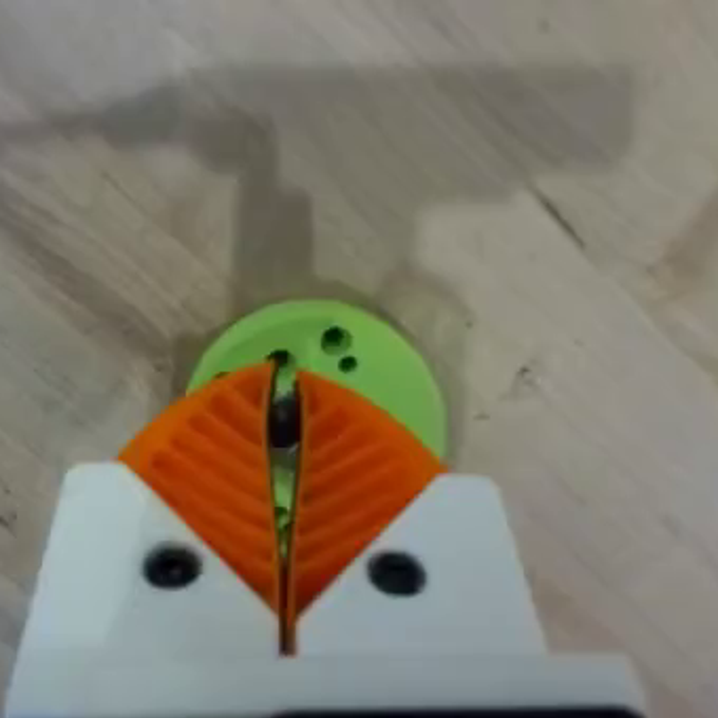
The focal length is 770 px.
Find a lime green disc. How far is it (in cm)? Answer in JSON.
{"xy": [330, 338], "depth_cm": 25.2}
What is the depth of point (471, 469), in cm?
28.4
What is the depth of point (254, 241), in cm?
25.5
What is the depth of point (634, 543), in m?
0.298
